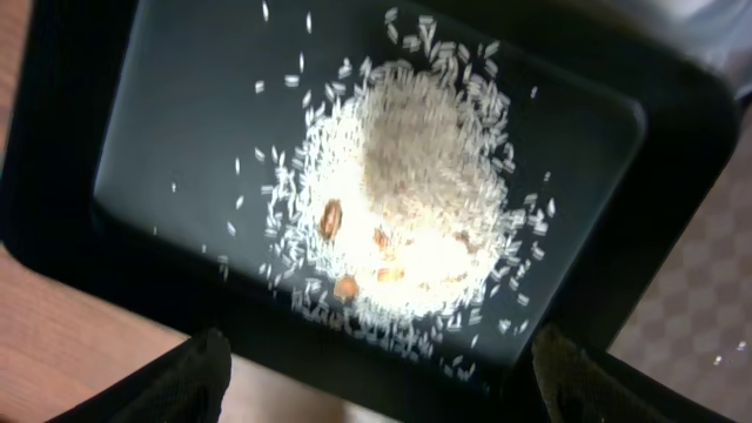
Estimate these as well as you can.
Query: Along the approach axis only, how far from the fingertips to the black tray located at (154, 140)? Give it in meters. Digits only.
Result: 0.122
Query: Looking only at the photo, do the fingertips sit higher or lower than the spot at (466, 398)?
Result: Higher
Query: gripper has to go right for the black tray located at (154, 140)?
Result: No
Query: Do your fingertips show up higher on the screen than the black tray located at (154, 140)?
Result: No
